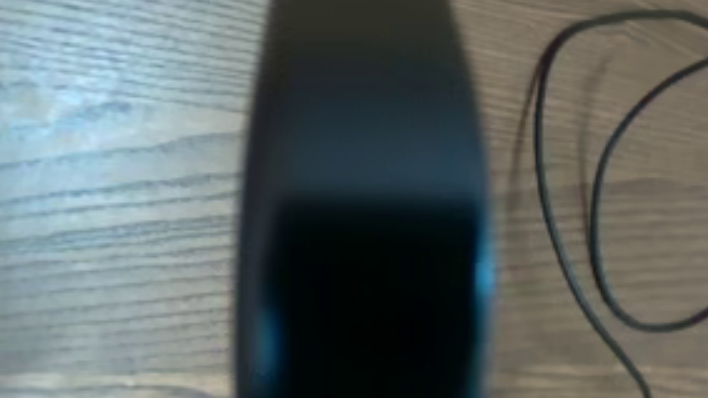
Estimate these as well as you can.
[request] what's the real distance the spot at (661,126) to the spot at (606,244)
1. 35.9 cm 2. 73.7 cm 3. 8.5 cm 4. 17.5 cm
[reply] 3. 8.5 cm
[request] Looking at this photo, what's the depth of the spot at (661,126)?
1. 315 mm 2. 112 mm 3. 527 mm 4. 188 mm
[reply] 3. 527 mm
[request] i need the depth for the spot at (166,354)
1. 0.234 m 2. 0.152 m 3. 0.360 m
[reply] 3. 0.360 m
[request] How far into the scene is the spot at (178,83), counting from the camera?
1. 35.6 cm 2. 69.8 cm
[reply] 1. 35.6 cm
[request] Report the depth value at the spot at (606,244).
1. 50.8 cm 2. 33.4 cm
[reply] 1. 50.8 cm
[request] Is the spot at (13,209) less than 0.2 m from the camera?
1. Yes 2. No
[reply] 2. No
